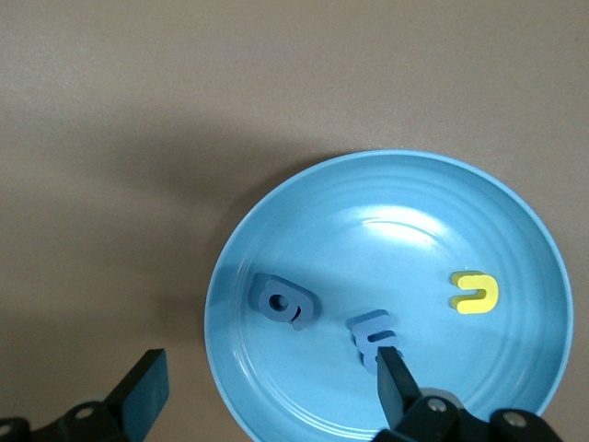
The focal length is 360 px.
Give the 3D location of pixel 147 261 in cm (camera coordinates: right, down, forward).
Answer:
(-9.0, 2.3, 21.4)

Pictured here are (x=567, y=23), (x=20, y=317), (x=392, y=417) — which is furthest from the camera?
(x=20, y=317)

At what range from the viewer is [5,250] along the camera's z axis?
0.215m

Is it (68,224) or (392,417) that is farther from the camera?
(68,224)

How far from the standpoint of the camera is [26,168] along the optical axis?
0.679 feet

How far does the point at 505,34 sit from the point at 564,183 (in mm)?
89

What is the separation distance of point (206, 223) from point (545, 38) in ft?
0.697

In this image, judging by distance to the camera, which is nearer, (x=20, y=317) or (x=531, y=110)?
(x=531, y=110)

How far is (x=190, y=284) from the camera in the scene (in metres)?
0.215

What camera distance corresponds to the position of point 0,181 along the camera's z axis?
0.684 ft

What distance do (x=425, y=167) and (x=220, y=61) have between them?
0.410 ft

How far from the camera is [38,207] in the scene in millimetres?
210

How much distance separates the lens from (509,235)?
19.4cm

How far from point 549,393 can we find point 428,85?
0.592ft

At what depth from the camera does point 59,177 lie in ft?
0.681

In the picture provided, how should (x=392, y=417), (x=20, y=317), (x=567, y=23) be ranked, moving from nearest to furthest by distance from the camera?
1. (x=392, y=417)
2. (x=567, y=23)
3. (x=20, y=317)

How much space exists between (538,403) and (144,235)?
0.242m

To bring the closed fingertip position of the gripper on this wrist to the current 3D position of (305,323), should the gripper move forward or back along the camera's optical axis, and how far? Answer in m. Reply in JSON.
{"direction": "forward", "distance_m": 0.043}

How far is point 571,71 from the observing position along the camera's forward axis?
0.630ft

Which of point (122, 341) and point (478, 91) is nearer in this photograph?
point (478, 91)

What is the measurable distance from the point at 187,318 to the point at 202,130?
0.113 m

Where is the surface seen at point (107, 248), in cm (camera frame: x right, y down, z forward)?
(-11.4, 1.5, 21.3)

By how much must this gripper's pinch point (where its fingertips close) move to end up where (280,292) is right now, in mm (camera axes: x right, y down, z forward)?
(1, -20, 39)

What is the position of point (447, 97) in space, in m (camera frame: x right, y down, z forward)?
(0.084, -0.069, 0.196)

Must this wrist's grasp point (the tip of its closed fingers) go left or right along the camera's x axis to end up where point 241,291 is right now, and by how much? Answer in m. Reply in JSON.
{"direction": "left", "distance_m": 0.020}

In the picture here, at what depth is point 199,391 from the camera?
22.6cm

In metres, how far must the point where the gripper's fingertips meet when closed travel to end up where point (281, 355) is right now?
0.054
